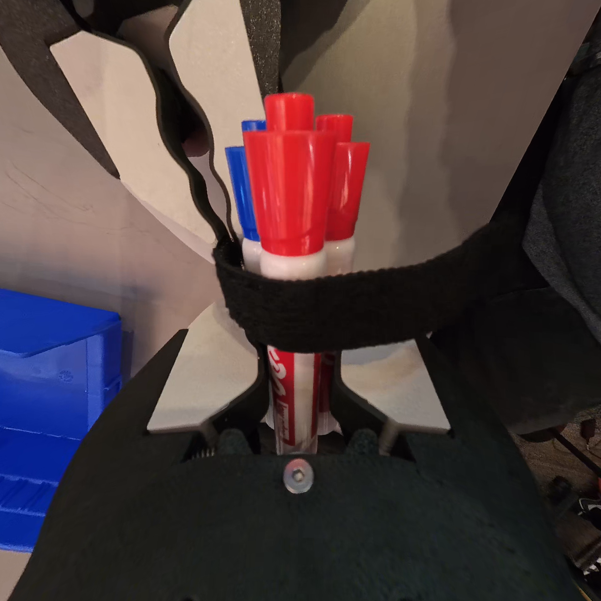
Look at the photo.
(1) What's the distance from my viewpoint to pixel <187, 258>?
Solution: Roughly 24.8 cm.
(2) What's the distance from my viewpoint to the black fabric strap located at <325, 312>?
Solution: Roughly 6.0 cm.
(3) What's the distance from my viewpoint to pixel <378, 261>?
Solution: Roughly 25.2 cm.
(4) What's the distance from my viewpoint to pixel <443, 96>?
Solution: Roughly 20.8 cm.
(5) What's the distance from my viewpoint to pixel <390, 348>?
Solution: Roughly 8.1 cm.
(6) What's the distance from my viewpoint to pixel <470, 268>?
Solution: Roughly 11.7 cm.
